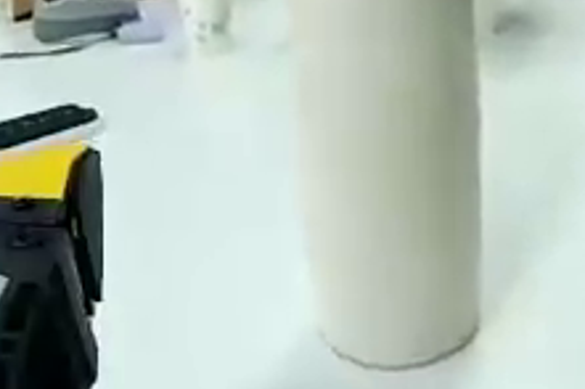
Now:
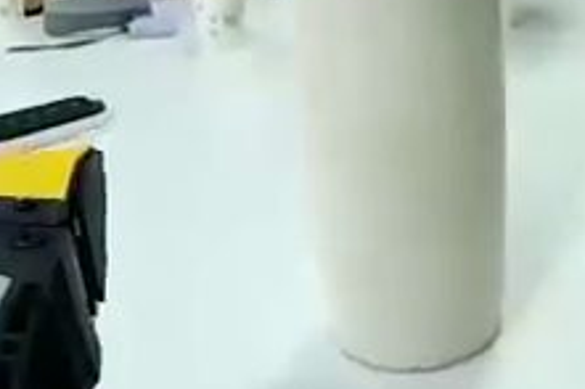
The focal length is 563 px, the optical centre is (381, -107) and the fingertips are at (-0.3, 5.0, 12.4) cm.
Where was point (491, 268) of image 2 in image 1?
[468, 270]
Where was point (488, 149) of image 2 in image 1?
[464, 157]
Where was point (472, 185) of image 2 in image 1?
[451, 193]
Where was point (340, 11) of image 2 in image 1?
[328, 34]
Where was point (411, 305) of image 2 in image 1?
[398, 306]
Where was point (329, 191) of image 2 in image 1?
[319, 199]
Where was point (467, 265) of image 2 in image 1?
[446, 268]
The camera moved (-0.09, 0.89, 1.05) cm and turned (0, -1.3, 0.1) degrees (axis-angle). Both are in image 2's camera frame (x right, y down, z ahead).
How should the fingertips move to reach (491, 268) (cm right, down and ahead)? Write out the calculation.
Match in image 1: (468, 270)
Lens distortion: too large to triangulate
Depth by eye ≈ 15.3 cm
Right of the camera ≈ 3.6 cm
Down from the camera ≈ 12.4 cm
From the fingertips = (right, down, depth) − fingertips = (3.6, 12.4, 15.3) − (-0.3, 5.0, 12.4) = (3.9, 7.4, 2.9) cm
If I closed now, would that point be between the fingertips? no
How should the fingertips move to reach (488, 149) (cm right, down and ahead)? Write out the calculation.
Match in image 1: (464, 157)
Lens distortion: too large to triangulate
Depth by eye ≈ 15.4 cm
Right of the camera ≈ 3.2 cm
Down from the camera ≈ 7.7 cm
From the fingertips = (right, down, depth) − fingertips = (3.2, 7.7, 15.4) − (-0.3, 5.0, 12.4) = (3.5, 2.7, 3.0) cm
If I closed now, would that point be between the fingertips? no
